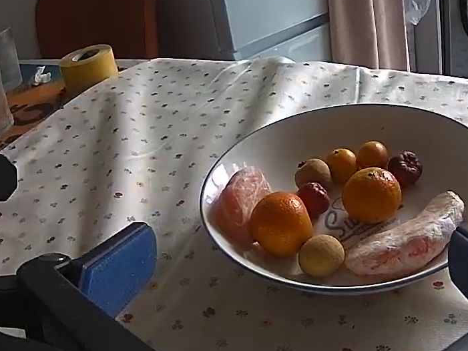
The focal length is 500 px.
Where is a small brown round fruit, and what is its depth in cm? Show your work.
Pixel: (320, 258)
Edge pixels: (301, 268), (340, 243)
Size in pixels = √((340 − 301)² + (268 − 243)²) = 46 px
Real size ≈ 2.8 cm
Distance = focal length × real size ÷ size in pixels = 500 × 2.8 ÷ 46 = 30.4 cm
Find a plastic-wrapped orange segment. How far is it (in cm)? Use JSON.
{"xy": [231, 213], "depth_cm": 31.5}
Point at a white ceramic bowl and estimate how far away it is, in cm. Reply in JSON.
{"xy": [457, 159], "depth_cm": 35.3}
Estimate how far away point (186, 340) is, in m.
0.268
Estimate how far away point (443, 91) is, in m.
0.513
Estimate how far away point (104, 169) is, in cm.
44.2
